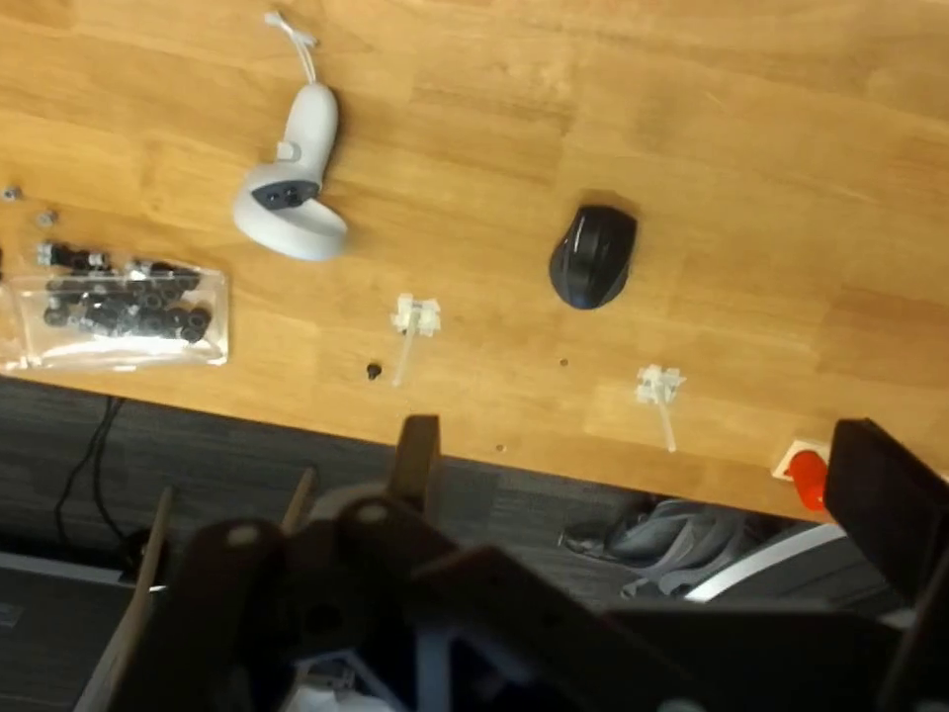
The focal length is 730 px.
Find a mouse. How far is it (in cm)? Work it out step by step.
Pixel: (589, 268)
Edge pixels: (581, 309), (601, 205)
Span in pixels = √((601 - 581)² + (309 - 205)²) = 106 px
True span ≈ 9.6 cm
Distance from the camera = focal length · true span / span in pixels = 730 · 9.6 / 106 = 66.1 cm
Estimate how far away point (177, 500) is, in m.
2.08
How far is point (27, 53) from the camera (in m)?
0.59
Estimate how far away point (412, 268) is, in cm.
68.2
